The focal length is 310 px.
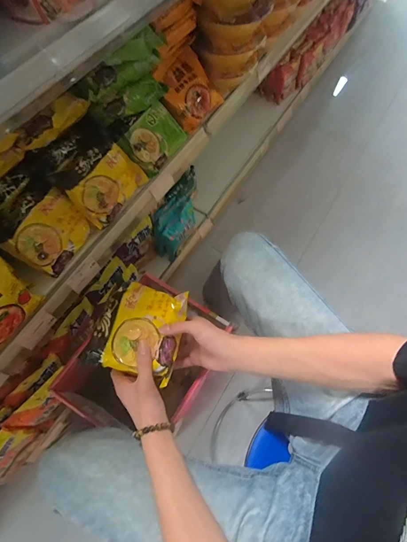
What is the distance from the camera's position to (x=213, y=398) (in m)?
0.96

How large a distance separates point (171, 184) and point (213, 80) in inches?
12.22

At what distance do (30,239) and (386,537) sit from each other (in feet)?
2.01

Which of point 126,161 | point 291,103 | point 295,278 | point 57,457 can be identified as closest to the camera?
point 57,457

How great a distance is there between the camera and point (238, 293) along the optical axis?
0.58m

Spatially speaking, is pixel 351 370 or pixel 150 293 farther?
pixel 150 293

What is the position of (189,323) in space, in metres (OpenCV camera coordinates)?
(-0.022, 0.083, 0.485)

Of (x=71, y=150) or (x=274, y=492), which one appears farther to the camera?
(x=71, y=150)

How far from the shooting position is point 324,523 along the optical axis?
35.7cm

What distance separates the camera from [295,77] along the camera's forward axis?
143.2 cm

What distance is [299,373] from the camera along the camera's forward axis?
17.82 inches

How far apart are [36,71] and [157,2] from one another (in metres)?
0.23

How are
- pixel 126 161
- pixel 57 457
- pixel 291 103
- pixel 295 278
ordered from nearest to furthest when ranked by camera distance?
pixel 57 457
pixel 295 278
pixel 126 161
pixel 291 103

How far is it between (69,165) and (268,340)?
45.2cm

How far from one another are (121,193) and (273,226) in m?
0.89

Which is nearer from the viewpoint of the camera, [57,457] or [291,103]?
[57,457]

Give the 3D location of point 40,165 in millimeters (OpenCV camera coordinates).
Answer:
(-296, -191, 562)

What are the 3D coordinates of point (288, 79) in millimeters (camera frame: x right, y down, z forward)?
(382, -860, 1390)

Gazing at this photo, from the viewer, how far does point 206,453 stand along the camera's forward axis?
0.90m

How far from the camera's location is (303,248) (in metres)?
1.42

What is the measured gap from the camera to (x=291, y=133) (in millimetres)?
1459

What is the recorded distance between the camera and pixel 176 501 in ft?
1.25

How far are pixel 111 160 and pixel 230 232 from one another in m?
0.77
